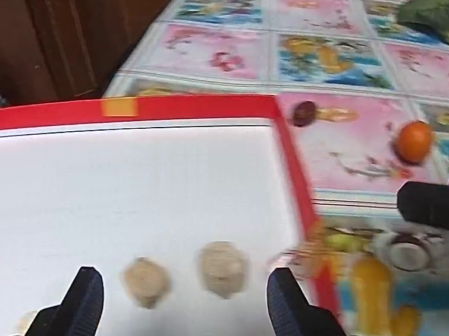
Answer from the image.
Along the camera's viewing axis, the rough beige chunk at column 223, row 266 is eighteen centimetres out.
